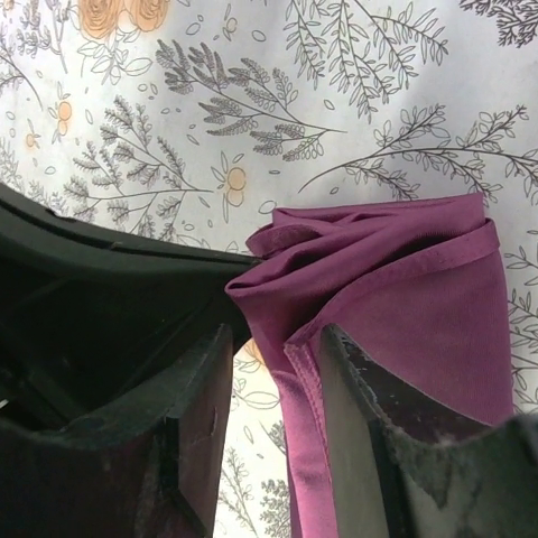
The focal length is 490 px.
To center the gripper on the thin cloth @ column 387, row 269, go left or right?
right

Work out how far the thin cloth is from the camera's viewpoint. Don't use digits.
fifteen centimetres

